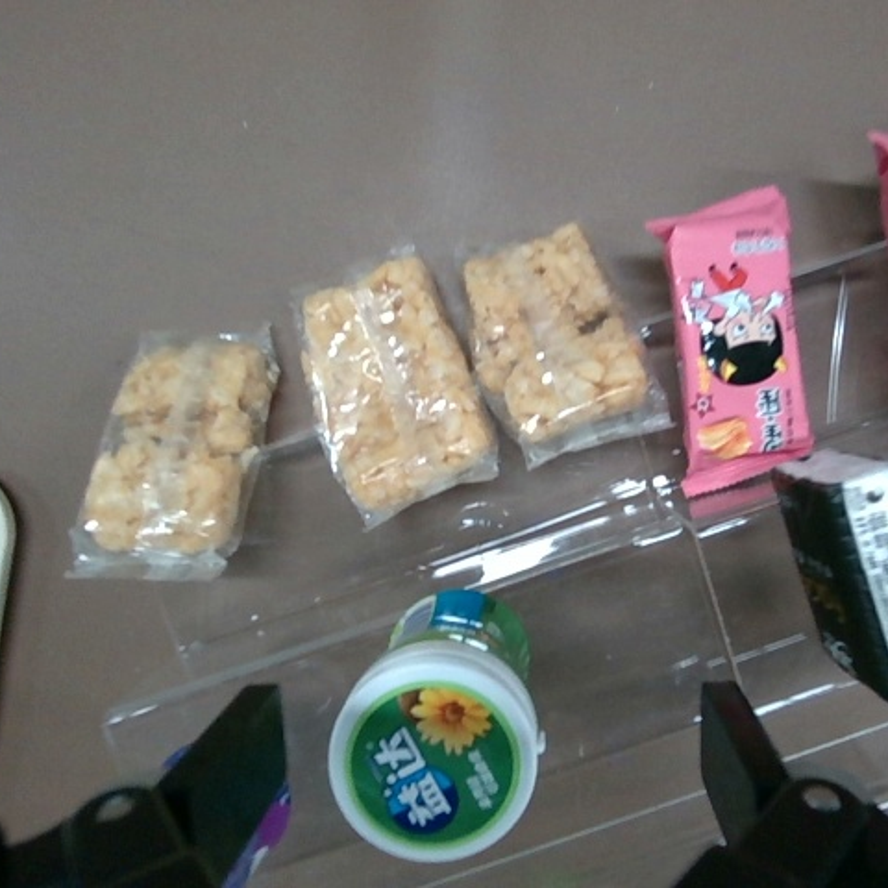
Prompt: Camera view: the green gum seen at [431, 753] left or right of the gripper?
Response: Left.

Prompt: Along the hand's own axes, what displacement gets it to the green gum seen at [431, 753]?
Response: 1.9 cm left, 3.0 cm down and 2.6 cm forward.

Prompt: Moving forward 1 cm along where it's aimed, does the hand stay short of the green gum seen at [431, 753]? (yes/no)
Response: Yes.

